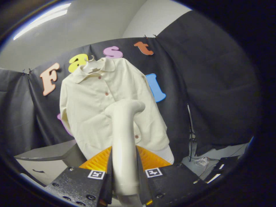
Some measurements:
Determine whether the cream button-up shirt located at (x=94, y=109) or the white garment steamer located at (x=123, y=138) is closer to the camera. white garment steamer
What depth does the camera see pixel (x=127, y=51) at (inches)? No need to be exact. 33
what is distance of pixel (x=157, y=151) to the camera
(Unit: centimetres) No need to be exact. 38
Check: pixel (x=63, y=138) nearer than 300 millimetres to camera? No
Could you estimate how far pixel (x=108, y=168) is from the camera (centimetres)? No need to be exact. 7
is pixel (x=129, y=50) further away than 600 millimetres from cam Yes
